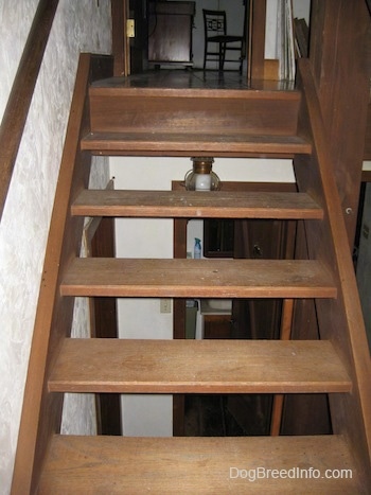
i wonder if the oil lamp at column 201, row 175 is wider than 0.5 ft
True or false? True
